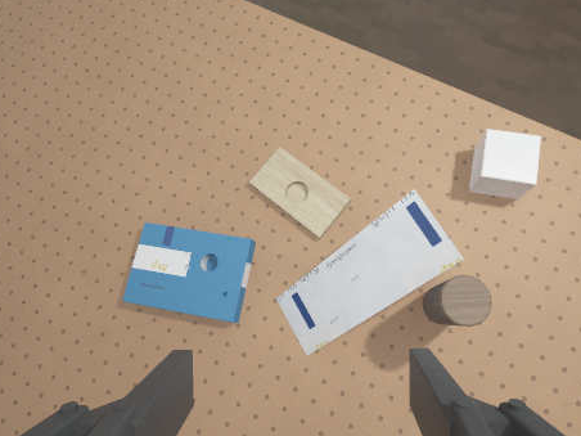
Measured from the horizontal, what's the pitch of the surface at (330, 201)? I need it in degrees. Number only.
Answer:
0
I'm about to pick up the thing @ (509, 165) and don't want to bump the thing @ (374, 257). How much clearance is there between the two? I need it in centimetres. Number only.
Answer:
6
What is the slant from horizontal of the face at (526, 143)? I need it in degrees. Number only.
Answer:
0
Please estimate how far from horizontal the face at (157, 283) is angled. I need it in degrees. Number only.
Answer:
0
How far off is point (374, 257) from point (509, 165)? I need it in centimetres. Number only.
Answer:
13
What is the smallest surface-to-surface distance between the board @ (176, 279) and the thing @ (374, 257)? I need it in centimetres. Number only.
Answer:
3
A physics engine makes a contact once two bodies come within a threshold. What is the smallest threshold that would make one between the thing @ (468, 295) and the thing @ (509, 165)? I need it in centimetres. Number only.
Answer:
9
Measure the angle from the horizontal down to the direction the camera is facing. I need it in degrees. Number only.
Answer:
72
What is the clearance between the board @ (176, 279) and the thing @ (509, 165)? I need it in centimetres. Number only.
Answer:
19
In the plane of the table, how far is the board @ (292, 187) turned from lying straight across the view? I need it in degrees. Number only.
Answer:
40
